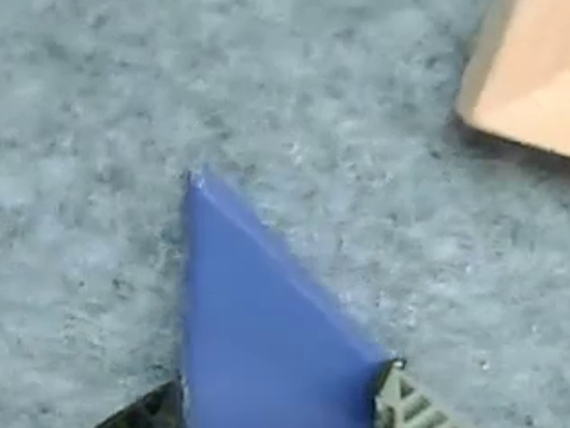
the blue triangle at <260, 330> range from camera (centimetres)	11.9
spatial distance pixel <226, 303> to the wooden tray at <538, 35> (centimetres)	5.3
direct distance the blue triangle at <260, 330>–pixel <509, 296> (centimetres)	3.8
